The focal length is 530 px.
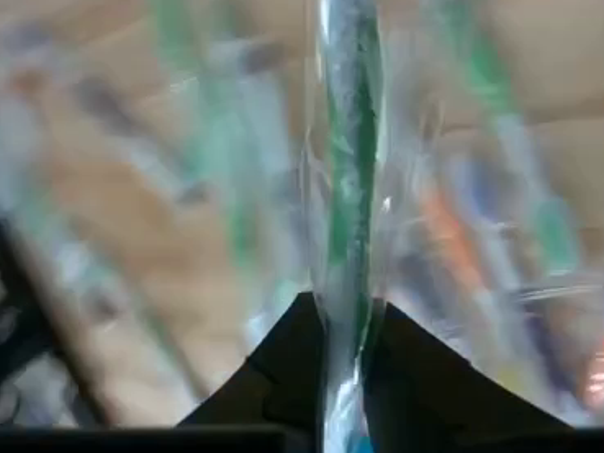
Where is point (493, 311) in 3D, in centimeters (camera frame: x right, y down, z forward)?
(8.9, 3.9, 24.7)

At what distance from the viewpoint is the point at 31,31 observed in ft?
1.21

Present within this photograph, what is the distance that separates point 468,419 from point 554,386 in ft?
0.70

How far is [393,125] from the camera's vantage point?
0.765ft

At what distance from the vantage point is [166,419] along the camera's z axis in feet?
1.76

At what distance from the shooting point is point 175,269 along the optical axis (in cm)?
39.6

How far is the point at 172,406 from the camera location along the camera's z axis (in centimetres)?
51.5

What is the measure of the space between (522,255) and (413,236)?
1.96 inches

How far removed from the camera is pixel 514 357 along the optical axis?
250 mm

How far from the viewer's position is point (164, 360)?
0.48 m

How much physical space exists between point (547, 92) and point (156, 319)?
359 millimetres

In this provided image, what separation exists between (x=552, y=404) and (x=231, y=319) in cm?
21.7

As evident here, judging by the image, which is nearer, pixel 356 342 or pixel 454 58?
pixel 356 342

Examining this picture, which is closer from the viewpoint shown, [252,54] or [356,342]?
[356,342]

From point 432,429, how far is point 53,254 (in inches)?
20.30

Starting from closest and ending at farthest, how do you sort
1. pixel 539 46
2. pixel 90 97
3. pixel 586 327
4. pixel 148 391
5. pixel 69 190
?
pixel 539 46
pixel 586 327
pixel 90 97
pixel 69 190
pixel 148 391

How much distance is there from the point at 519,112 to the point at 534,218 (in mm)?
44

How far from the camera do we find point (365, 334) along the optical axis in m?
0.09

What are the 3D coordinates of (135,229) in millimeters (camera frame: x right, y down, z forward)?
(-128, 3, 405)

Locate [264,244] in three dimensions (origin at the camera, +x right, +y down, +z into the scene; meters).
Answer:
(-0.023, 0.011, 0.318)

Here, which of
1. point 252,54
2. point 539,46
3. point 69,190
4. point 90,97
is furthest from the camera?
point 69,190

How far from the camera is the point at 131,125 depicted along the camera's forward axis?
1.140 ft
